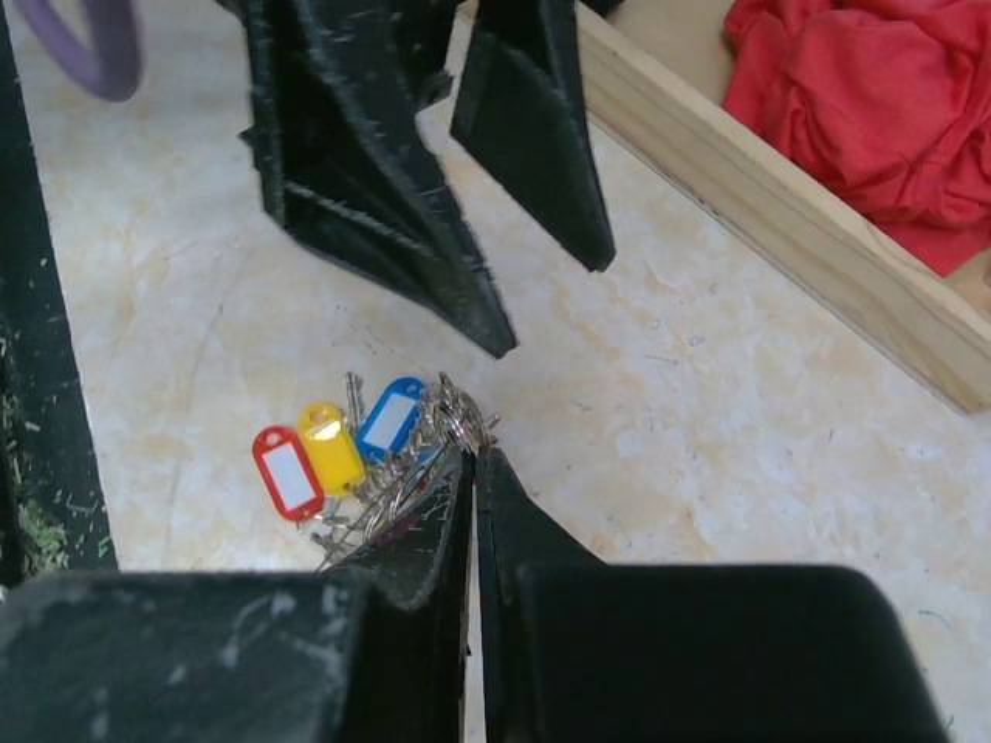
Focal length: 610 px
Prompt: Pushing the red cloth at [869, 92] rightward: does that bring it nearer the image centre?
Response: no

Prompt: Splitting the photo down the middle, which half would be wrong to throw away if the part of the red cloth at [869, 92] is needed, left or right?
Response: right

